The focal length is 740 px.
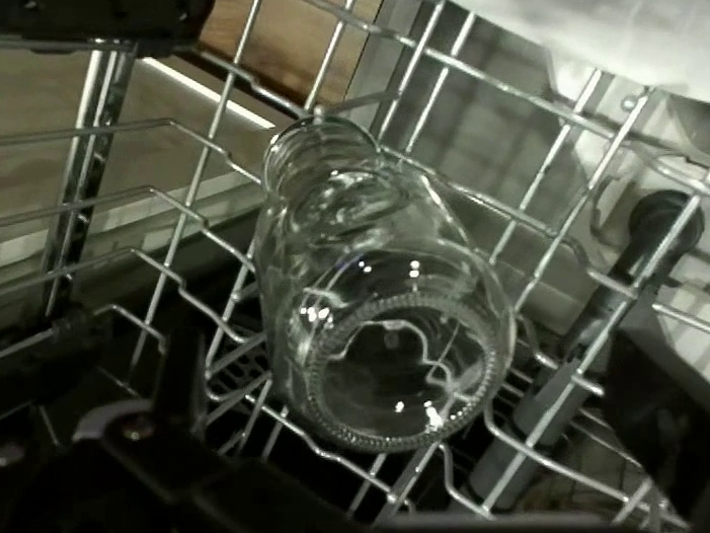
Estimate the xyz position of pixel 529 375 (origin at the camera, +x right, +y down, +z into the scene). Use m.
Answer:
(0.079, 0.050, 0.351)

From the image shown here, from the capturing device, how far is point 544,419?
32.9 cm

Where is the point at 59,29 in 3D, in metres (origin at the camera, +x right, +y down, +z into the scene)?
(-0.120, -0.096, 0.293)

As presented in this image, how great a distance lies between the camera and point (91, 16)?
0.305 meters

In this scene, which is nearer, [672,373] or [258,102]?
[672,373]

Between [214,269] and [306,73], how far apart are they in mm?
638

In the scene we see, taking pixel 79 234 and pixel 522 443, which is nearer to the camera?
pixel 522 443

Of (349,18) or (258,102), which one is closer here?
(349,18)

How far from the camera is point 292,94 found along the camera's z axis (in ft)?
3.396

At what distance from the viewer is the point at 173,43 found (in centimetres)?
36.0

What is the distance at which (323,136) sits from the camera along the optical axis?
0.331 m

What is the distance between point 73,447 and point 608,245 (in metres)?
0.281

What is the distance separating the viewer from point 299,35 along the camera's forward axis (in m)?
1.011

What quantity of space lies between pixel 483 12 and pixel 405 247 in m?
0.144

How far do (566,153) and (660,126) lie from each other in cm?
3.8

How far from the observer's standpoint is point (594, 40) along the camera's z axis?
303mm

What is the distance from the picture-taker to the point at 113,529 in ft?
0.358

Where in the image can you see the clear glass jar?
(388, 327)
